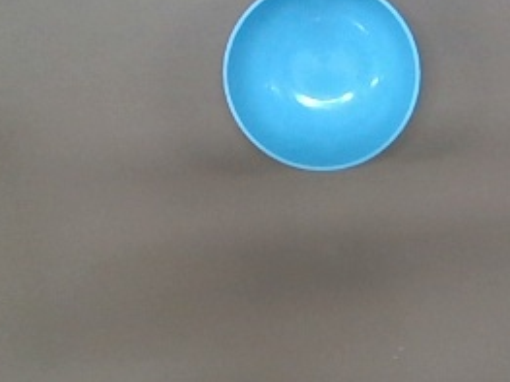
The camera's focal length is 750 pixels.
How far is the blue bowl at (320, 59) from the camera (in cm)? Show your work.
Real size ≈ 13.5 cm
Edges: (223, 73), (419, 73)
Size in pixels = 419 - 223 = 196 px
Distance from the camera = focal length × real size / size in pixels = 750 × 13.5 / 196 = 51.7 cm
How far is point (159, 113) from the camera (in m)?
0.57
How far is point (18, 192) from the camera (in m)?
0.59
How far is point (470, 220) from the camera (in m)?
0.59
